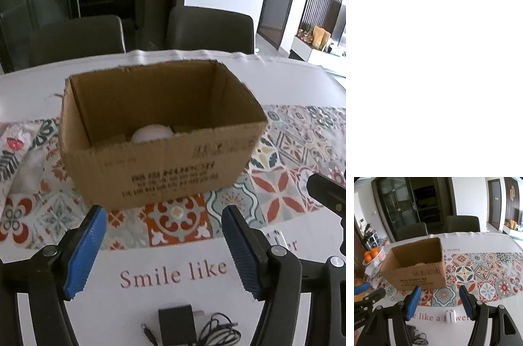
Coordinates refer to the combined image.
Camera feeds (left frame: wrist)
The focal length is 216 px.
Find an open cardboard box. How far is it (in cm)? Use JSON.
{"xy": [163, 157], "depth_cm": 22.7}
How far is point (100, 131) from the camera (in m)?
0.366
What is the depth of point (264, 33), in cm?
300.9
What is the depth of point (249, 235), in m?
0.084
